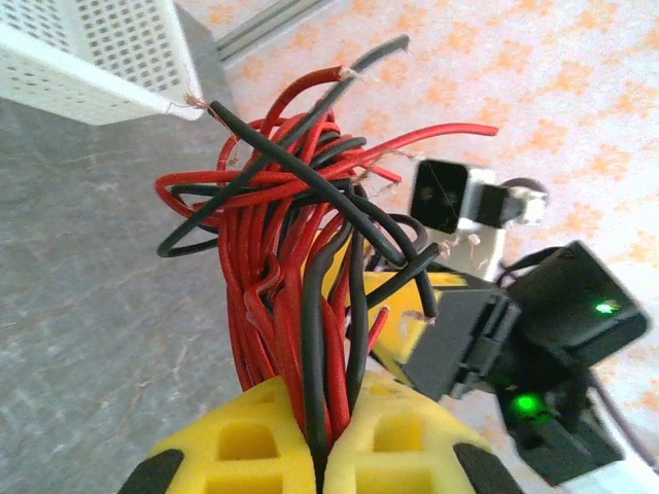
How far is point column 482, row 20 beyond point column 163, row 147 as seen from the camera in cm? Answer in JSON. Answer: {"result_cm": 16.7}
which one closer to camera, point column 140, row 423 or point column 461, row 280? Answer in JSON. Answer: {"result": "point column 461, row 280"}
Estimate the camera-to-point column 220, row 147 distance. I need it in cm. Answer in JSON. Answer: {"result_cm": 63.3}
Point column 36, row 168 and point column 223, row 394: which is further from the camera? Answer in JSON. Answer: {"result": "point column 223, row 394"}
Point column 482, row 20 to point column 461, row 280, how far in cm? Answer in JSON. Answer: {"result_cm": 64.3}
